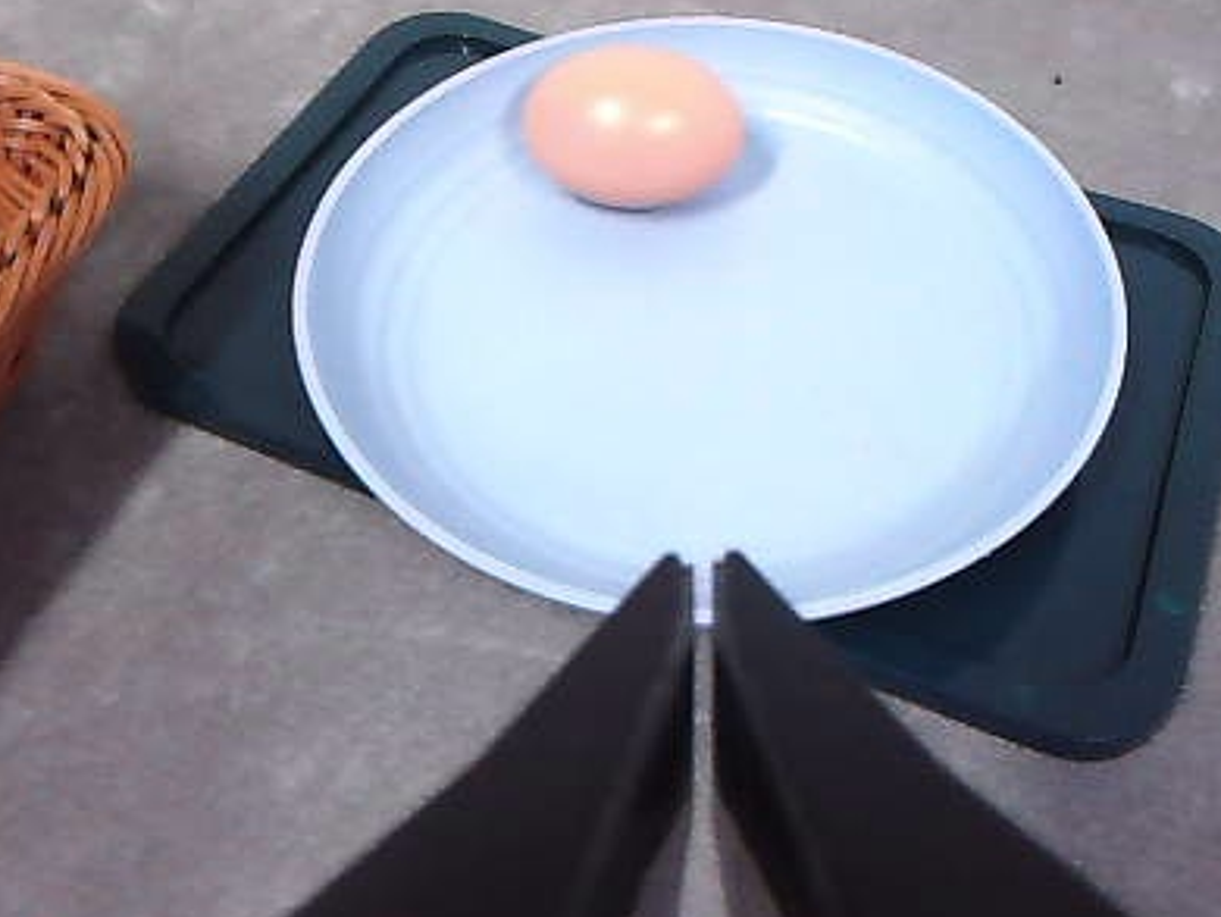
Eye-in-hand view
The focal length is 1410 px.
<question>4 cm wide hole, the egg pass or not
Answer yes or no.</question>
<answer>No</answer>
<question>Tell me the distance between the black tray located at 1056,643 and the plate located at 840,367.</question>
<answer>8.3 cm</answer>
